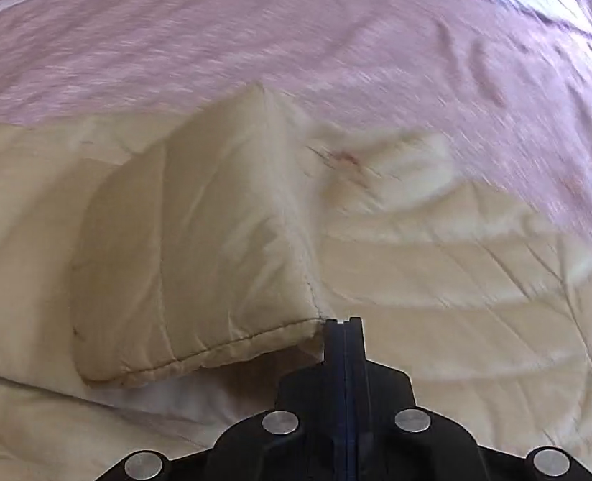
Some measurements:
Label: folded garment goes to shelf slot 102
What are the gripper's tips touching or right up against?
The corner of the folded fabric flap

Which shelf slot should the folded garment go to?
Slot 102

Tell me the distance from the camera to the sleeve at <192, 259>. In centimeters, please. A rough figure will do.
approx. 16 centimeters

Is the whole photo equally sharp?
No, parts of the fabric look blurred or smeared, especially toward the top and right.

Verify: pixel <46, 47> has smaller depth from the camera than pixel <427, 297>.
no

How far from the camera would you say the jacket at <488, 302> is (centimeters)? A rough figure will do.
approx. 23 centimeters

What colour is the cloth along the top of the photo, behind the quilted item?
Pale pink or mauve

